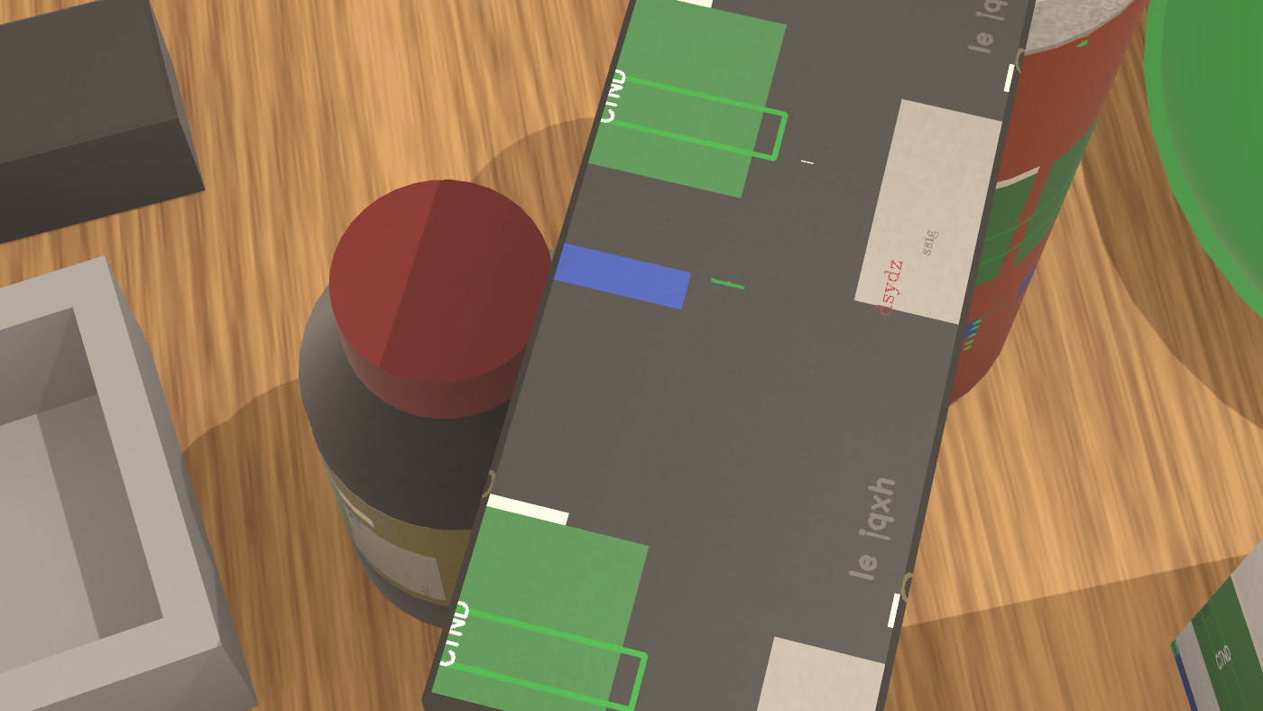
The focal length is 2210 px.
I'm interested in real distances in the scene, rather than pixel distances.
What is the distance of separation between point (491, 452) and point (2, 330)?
0.094 m

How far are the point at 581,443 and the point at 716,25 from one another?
0.158ft

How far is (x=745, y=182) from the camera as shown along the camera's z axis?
222 millimetres

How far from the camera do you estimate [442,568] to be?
0.340 metres

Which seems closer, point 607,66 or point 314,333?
point 314,333

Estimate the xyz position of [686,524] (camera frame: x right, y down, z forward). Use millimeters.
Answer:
(5, 16, 208)

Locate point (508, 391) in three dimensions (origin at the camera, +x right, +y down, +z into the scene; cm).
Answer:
(-1.7, 0.5, 30.0)

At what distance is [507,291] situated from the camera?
29.5cm

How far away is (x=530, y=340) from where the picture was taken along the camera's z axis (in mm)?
216

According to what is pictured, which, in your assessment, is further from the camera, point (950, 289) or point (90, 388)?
point (90, 388)

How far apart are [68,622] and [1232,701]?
0.190 m

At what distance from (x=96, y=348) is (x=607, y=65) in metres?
0.116

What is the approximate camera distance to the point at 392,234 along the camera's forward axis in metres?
0.298

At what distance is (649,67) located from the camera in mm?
227

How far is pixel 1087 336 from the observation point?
0.395 metres

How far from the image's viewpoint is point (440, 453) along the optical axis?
30.7cm
